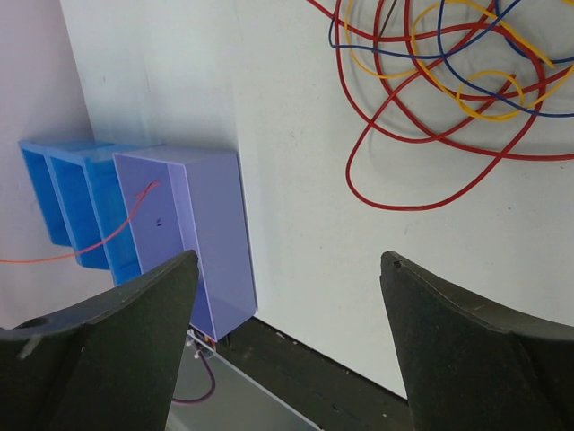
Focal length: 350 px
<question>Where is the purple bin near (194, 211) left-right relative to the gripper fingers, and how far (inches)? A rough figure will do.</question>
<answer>left by 4 inches</answer>
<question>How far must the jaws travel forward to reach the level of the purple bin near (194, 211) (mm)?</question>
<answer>157 millimeters</answer>
